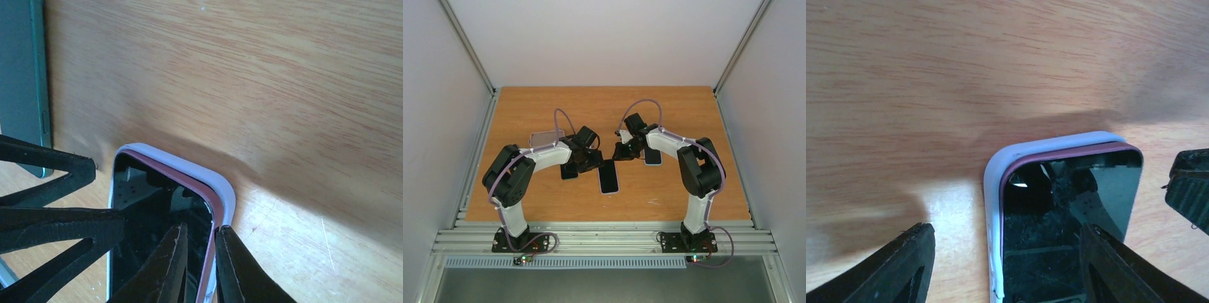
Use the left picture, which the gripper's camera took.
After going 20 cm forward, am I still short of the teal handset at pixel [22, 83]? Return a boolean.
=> False
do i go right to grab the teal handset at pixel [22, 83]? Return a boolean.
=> False
